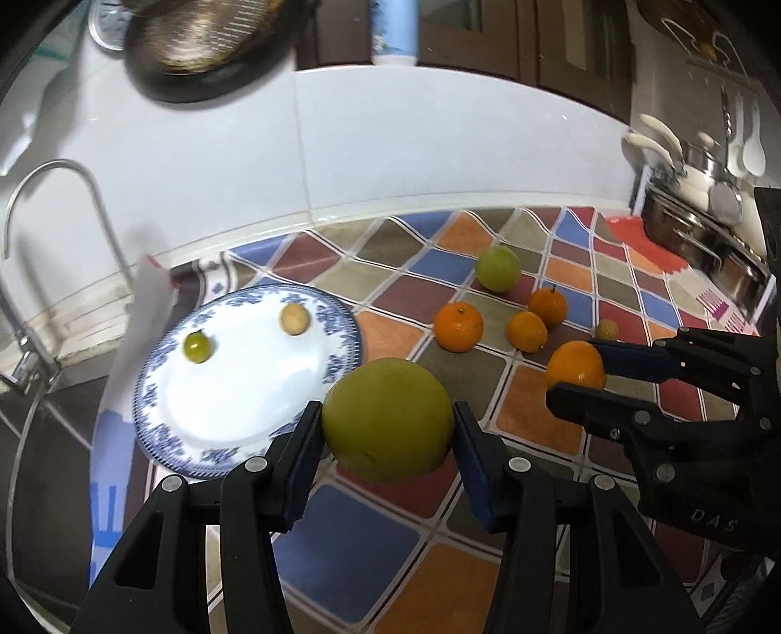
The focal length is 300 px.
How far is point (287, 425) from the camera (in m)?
0.187
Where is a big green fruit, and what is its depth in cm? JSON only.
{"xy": [388, 419], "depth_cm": 9.8}
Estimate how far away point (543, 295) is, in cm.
25.1
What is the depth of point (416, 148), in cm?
34.1
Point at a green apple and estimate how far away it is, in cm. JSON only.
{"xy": [498, 268], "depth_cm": 28.4}
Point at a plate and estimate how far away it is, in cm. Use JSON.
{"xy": [337, 317], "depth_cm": 26.6}
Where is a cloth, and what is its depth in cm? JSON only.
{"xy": [371, 536], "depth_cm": 14.0}
